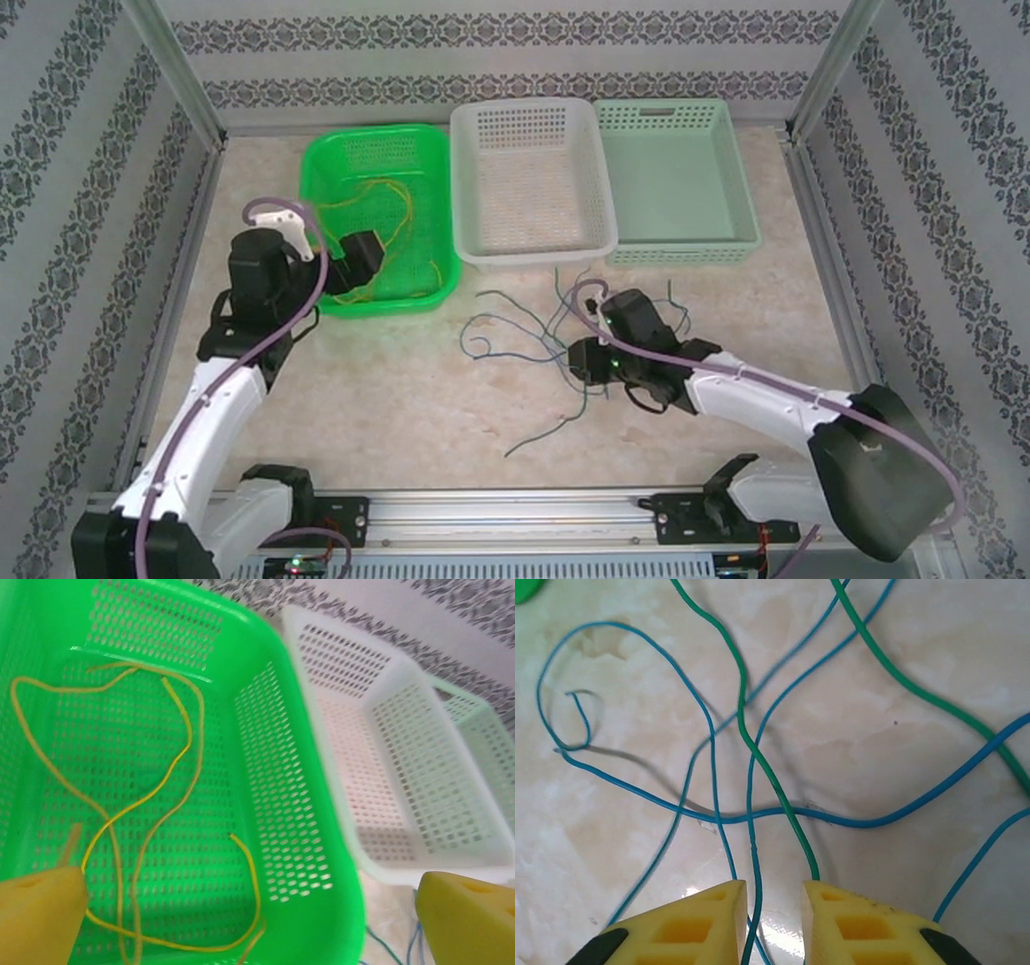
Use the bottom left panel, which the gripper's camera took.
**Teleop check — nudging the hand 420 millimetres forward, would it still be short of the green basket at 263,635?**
No

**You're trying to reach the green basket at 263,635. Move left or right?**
Right!

